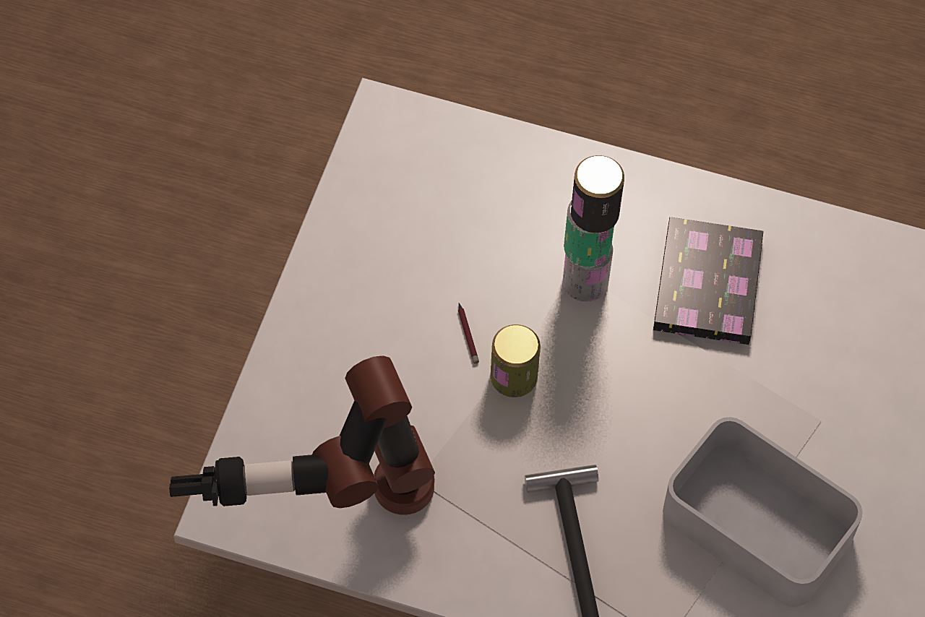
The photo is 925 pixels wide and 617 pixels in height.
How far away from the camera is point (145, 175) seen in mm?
4826

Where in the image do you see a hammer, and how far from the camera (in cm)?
(571, 524), 339.2 cm

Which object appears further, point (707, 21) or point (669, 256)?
point (707, 21)

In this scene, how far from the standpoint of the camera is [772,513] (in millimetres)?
3431

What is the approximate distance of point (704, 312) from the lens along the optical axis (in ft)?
11.714

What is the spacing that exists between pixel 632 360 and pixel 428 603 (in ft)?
1.703

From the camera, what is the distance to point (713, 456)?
347.6cm

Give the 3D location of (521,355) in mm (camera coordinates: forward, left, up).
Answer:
(3435, -90, -72)

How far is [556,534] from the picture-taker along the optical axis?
341.2cm

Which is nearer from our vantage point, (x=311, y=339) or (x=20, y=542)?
(x=311, y=339)

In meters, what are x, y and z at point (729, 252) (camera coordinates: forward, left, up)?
(3.625, -0.429, 0.090)

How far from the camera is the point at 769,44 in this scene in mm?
5016

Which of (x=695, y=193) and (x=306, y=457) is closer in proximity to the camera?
(x=306, y=457)

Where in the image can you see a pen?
(467, 334)

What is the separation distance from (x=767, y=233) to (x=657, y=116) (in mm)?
1276

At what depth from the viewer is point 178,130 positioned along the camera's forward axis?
488.3cm

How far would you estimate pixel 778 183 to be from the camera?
483.9 centimetres

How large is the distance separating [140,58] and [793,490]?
2119mm

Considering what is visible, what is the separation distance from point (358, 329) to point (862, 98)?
179.0 cm
